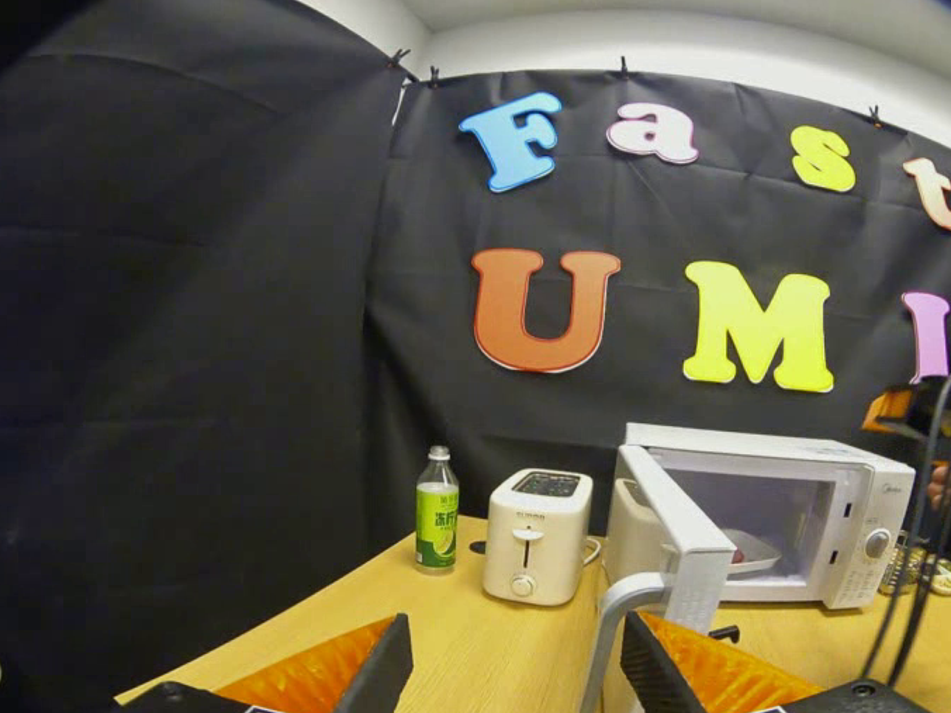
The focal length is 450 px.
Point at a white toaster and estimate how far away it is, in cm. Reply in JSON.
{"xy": [545, 495], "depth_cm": 54.3}
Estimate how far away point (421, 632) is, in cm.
43.6
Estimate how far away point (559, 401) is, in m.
0.892
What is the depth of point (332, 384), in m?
0.820
